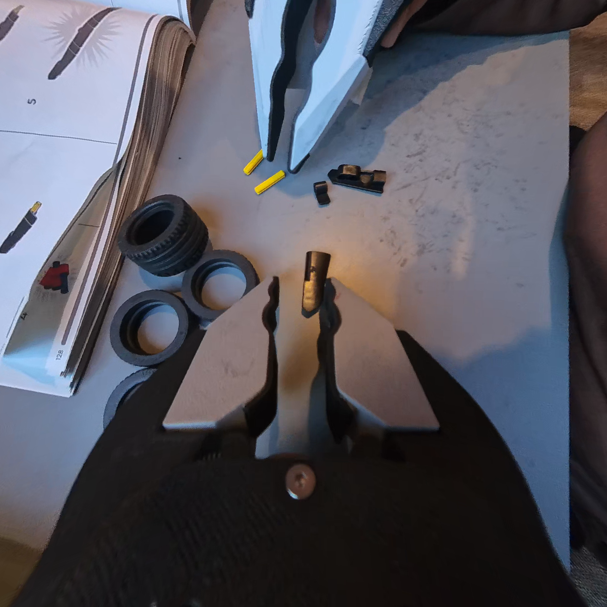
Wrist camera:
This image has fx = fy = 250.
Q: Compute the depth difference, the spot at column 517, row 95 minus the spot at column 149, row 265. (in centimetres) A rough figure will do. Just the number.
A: 6
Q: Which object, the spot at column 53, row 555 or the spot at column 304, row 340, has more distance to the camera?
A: spot at column 304, row 340
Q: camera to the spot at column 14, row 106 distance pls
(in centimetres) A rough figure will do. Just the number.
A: 16
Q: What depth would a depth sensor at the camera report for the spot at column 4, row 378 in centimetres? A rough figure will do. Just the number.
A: 14
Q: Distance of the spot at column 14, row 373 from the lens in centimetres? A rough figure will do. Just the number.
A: 14
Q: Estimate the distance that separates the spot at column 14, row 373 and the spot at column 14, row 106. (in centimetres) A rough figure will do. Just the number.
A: 16
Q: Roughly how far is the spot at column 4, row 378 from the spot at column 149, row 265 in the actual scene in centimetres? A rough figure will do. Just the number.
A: 11
